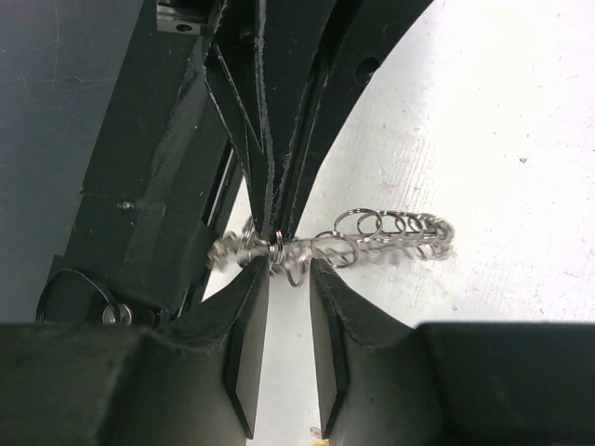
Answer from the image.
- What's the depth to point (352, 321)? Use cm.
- ~8.3 centimeters
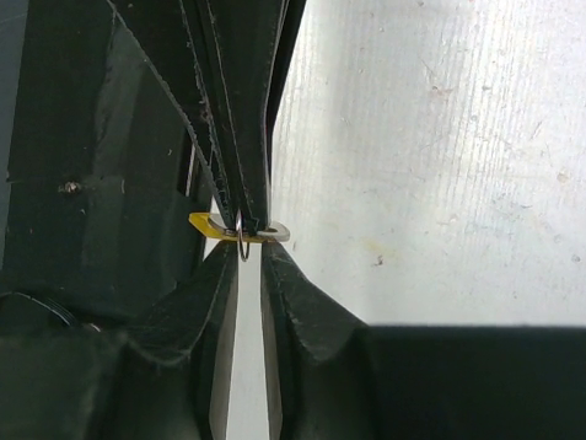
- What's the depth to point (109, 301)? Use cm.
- ~32.1 centimeters
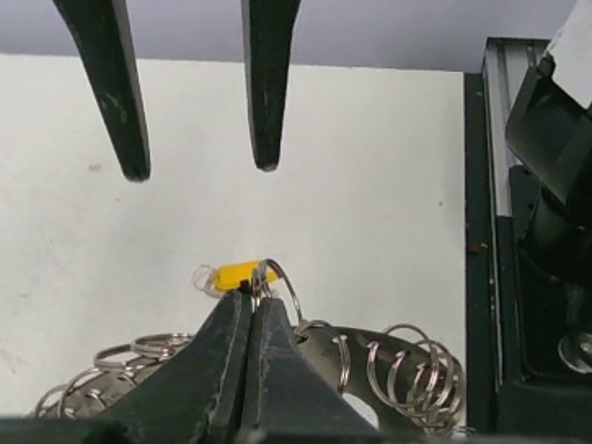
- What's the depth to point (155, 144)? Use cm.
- ~58.2 centimeters
